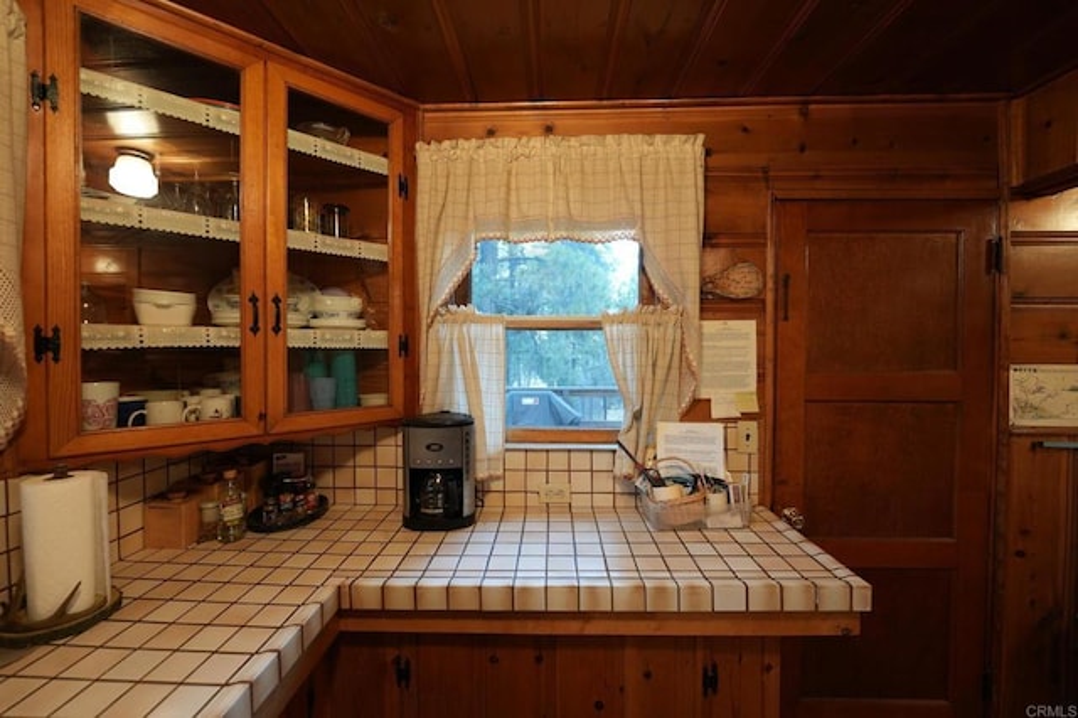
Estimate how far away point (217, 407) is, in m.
1.20
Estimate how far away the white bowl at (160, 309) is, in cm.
115.0
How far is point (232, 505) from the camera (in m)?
1.36
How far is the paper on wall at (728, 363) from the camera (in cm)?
159.0
